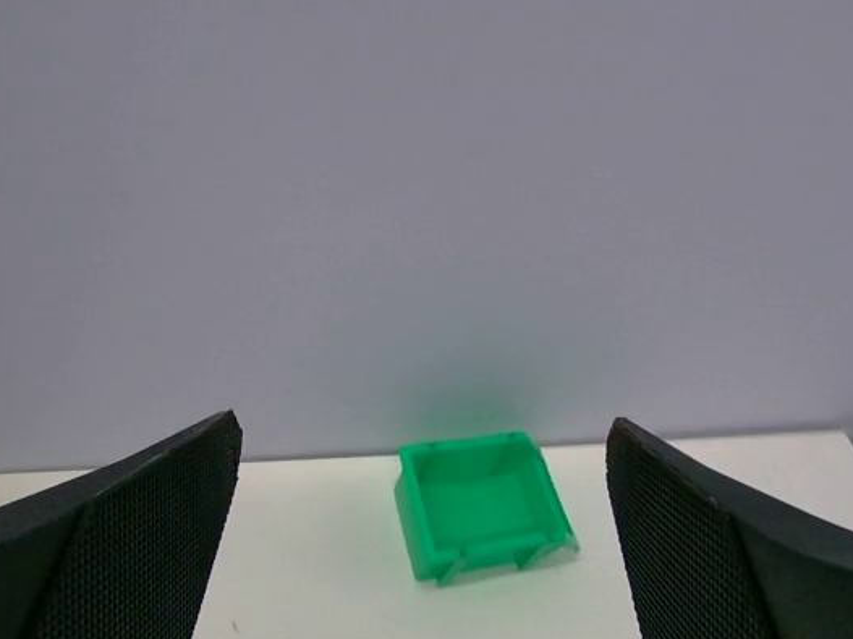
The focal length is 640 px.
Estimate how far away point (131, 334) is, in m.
0.47
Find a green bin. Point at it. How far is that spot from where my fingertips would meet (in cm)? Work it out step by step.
Where the fingertips would meet: at (419, 425), depth ≈ 14.9 cm
Green bin: at (479, 507), depth ≈ 67.4 cm
Ahead = object depth - fingertip depth = 67.4 - 14.9 = 52.5 cm
Right of the fingertips ≈ 4.4 cm
Down from the fingertips ≈ 14.9 cm
Straight-line distance = sqrt(ahead^2 + right^2 + down^2) = sqrt(52.5^2 + 4.4^2 + 14.9^2) = 54.8 cm
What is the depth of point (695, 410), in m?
0.77
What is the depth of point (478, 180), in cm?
42.6
